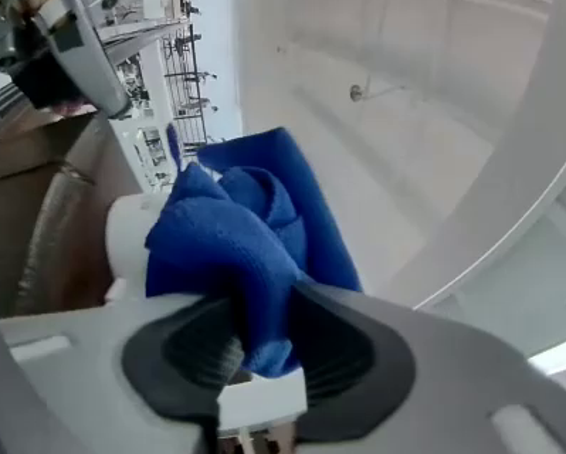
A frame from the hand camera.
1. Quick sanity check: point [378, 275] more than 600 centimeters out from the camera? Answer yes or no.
no
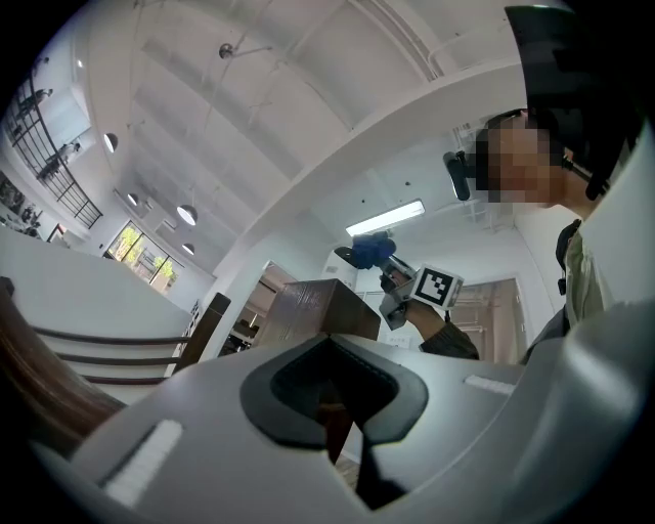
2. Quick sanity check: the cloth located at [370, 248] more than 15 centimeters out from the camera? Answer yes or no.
yes
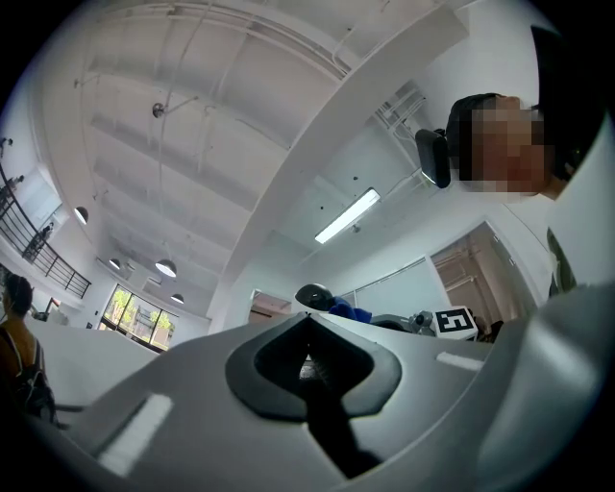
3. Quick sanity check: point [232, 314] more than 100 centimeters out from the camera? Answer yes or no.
yes
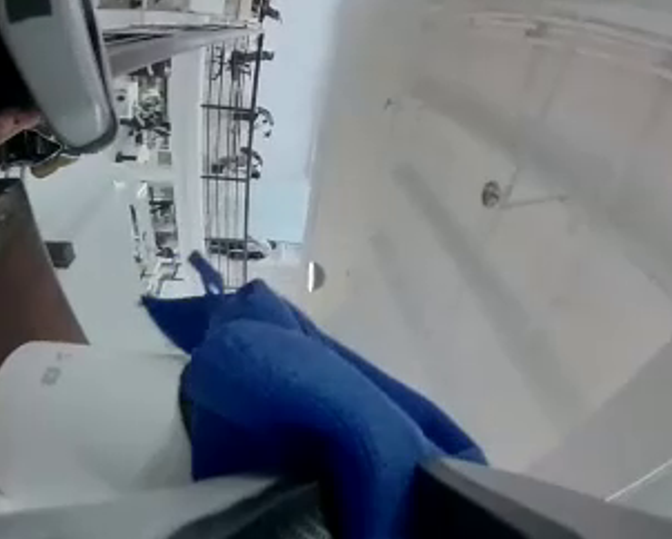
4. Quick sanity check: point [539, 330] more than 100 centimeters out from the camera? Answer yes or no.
yes
